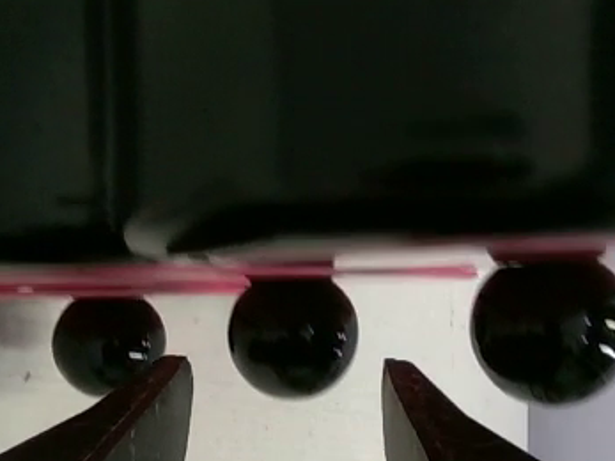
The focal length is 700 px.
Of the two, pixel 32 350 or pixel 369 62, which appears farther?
pixel 32 350

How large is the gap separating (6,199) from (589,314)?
3.80 inches

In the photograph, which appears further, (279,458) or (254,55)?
(279,458)

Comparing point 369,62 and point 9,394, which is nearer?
point 369,62

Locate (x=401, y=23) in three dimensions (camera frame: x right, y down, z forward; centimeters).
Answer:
(0.9, -1.9, 6.7)

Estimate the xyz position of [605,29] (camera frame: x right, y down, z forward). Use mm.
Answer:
(27, -18, 64)

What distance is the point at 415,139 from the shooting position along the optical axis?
0.220 ft

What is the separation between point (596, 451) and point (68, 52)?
2.750ft

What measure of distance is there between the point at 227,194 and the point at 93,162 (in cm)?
1.8

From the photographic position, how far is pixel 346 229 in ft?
0.229

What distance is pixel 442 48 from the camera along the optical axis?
0.066 metres

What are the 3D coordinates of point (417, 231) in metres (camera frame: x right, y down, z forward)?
(0.011, 0.000, 0.069)

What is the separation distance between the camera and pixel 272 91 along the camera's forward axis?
0.227ft

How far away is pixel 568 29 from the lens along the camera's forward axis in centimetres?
6.5

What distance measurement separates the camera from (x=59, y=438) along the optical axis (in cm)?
9.6

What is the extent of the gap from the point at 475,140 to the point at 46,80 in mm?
47

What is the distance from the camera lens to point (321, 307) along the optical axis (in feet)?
0.515

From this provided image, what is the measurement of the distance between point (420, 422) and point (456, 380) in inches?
18.78

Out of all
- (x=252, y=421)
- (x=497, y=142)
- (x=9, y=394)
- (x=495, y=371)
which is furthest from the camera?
(x=252, y=421)

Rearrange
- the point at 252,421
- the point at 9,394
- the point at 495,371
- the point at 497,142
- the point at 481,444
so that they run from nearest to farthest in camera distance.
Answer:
1. the point at 497,142
2. the point at 481,444
3. the point at 495,371
4. the point at 9,394
5. the point at 252,421

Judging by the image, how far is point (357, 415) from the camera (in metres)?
0.397

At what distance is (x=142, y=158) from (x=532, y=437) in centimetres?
84.0

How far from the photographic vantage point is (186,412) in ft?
0.482
